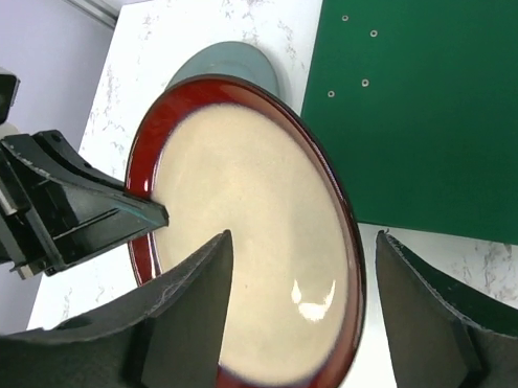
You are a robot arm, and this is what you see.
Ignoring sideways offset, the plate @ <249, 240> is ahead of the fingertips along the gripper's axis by 5.8 cm.
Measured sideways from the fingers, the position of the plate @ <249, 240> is 3.4 cm left.
